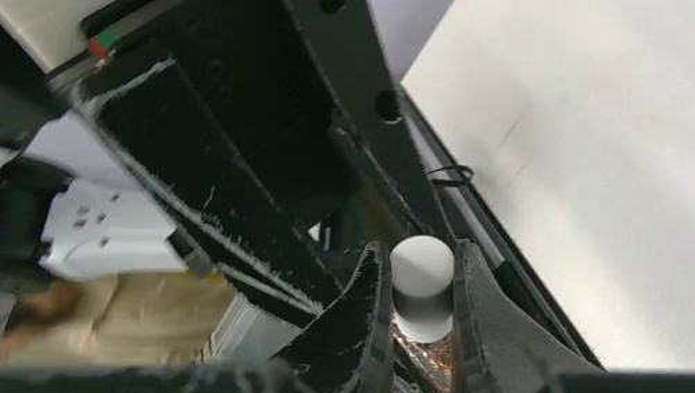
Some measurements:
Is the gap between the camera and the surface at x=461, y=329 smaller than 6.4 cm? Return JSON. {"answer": false}
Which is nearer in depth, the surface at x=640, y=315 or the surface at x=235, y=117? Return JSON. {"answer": "surface at x=235, y=117"}
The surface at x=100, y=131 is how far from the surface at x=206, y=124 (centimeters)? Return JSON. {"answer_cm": 2}
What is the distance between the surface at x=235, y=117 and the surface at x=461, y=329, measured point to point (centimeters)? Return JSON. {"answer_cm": 10}
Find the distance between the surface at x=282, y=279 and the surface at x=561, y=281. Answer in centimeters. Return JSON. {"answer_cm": 33}
